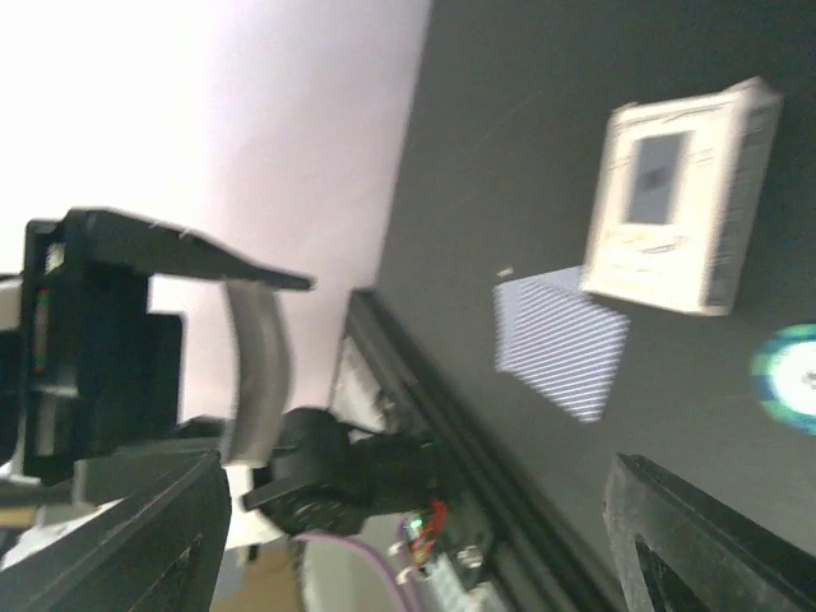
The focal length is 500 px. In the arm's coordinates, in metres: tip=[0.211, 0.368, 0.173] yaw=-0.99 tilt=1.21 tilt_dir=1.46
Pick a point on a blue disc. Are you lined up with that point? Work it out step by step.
Blue disc: at (783, 369)
Spot straight below the gripper: right of the image
Offset right in the image ~ -0.021 m
Offset up in the image ~ 0.027 m
Image right, in the arm's axes = (cos(yaw), sin(yaw)) = (cos(-0.99), sin(-0.99)) = (0.549, -0.836)
Image up, in the arm's axes = (-sin(yaw), cos(yaw)) = (0.836, 0.549)
Move = offset right * image right + offset up * image up = -0.021 * (0.549, -0.836) + 0.027 * (0.836, 0.549) = (0.011, 0.032) m
Goal = tip + move = (0.211, 0.368) + (0.011, 0.032) = (0.222, 0.400) m
Length of the move = sqrt(0.011**2 + 0.032**2) = 0.034 m
Lined up (within 0.02 m)? 0.034 >= 0.02, so no
